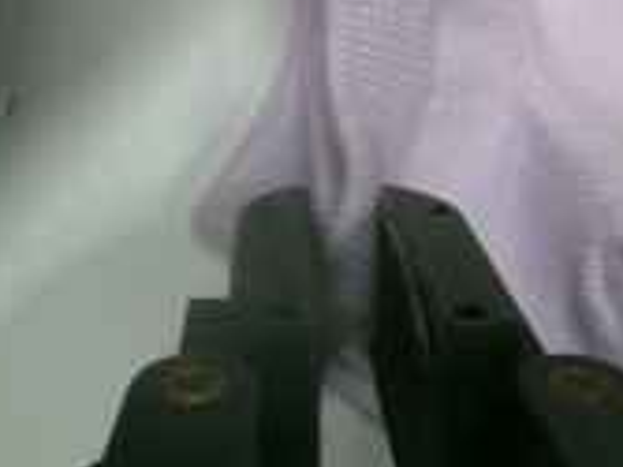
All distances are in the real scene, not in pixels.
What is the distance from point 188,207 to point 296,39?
2.9 cm

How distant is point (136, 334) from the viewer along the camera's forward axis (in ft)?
0.361

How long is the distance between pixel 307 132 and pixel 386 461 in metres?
0.047

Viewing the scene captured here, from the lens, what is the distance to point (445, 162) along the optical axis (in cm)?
9.9

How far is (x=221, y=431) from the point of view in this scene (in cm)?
6.3

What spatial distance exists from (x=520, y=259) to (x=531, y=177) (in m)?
0.010

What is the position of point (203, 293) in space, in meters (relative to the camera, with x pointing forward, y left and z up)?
(0.113, 0.015, -0.008)

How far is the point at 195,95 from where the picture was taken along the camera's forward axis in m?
0.121

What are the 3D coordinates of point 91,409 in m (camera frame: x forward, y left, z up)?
(0.106, 0.029, -0.023)

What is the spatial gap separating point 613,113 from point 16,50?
85 mm

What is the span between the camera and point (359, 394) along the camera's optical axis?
102 millimetres

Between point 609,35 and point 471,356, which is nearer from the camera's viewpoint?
point 471,356

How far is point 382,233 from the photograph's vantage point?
0.302 ft

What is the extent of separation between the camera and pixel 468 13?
0.320 ft

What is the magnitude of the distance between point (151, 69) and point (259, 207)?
1.58 inches

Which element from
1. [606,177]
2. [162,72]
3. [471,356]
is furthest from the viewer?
[162,72]

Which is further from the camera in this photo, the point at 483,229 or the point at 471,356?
the point at 483,229

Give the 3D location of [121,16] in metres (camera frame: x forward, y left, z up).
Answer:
(0.122, 0.029, 0.033)

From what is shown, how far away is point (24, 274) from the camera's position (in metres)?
0.109

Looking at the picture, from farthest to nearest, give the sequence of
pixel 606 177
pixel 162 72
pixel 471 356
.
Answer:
1. pixel 162 72
2. pixel 606 177
3. pixel 471 356

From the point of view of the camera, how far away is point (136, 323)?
110 millimetres
